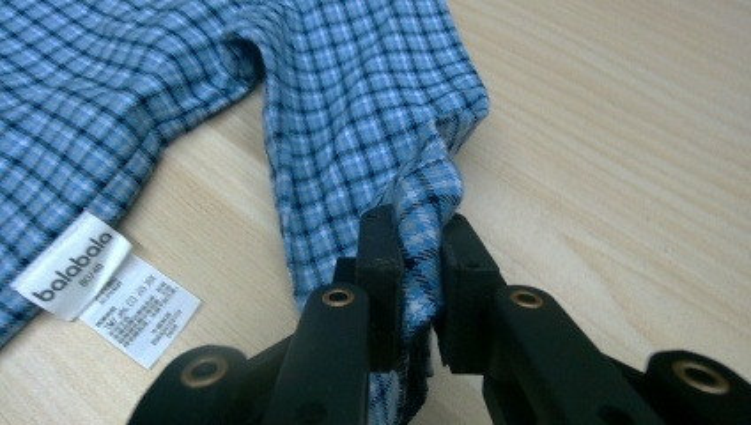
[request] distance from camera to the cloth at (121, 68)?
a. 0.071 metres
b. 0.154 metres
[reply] b.
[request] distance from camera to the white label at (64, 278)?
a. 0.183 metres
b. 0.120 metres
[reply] b.
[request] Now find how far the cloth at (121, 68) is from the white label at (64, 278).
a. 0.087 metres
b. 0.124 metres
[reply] a.
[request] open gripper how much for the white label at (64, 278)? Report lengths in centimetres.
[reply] 2.1 centimetres
